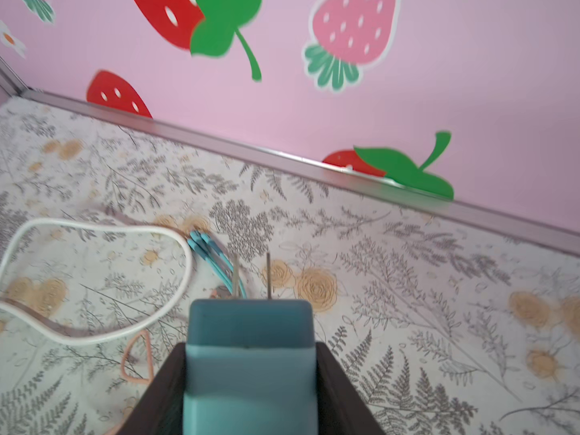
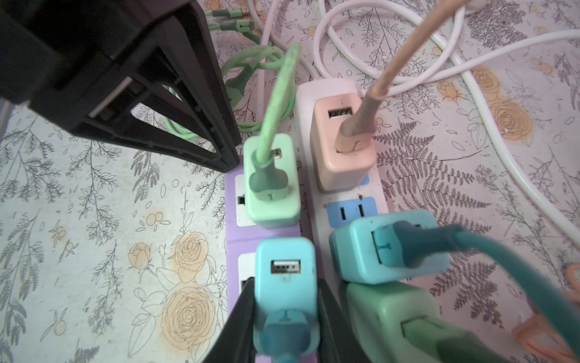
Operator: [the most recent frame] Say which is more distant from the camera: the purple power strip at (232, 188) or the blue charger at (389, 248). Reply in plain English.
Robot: Of the purple power strip at (232, 188) and the blue charger at (389, 248), the one with the larger depth is the purple power strip.
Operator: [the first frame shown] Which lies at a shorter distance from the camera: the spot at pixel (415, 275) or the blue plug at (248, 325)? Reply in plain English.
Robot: Of the blue plug at (248, 325) and the spot at pixel (415, 275), the one nearer the lens is the blue plug at (248, 325).
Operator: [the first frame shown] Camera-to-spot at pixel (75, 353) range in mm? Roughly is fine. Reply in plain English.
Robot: Looking through the camera, the spot at pixel (75, 353) is about 241mm away.
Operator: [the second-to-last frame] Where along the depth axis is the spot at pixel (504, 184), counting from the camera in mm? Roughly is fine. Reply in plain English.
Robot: The camera's distance to the spot at pixel (504, 184) comes out to 298mm.
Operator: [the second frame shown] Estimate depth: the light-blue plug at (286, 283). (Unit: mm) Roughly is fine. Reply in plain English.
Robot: The camera is separated from the light-blue plug at (286, 283) by 81mm.
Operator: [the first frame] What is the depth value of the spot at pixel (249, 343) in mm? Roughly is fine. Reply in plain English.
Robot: The z-distance from the camera to the spot at pixel (249, 343) is 82mm.
